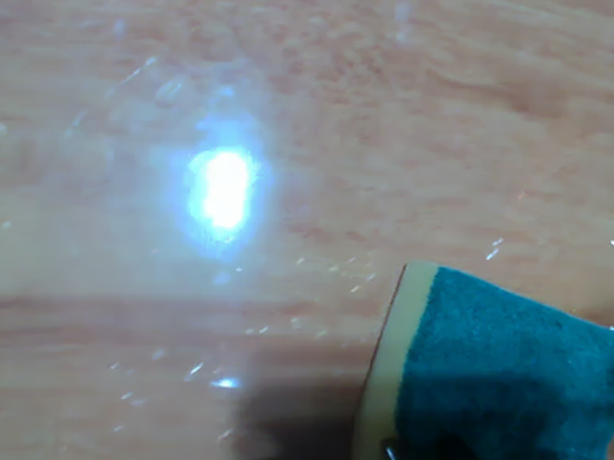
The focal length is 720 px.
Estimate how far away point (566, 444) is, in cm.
22.4
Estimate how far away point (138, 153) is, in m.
0.23
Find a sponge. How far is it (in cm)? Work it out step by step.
Location: (505, 375)
Opposite edges: (373, 360), (609, 438)
Size in the image = √((609 − 373)² + (438 − 360)²) = 249 px
Real size ≈ 7.8 cm
Distance from the camera = focal length × real size / size in the image = 720 × 7.8 / 249 = 22.6 cm
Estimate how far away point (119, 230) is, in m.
0.23
